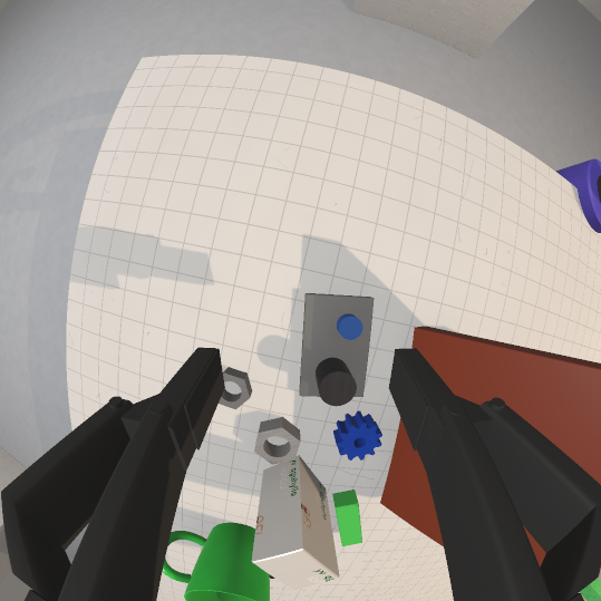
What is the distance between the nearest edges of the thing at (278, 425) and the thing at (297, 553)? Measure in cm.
0.8 cm
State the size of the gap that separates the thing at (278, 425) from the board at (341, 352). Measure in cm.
2.5 cm
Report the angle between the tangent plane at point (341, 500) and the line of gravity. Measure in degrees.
1 degree
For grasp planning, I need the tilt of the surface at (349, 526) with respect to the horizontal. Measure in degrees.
0 degrees
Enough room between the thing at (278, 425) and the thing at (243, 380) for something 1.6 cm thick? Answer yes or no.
Yes
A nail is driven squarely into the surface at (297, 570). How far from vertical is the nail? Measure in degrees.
0 degrees
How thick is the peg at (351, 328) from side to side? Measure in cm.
1.6 cm
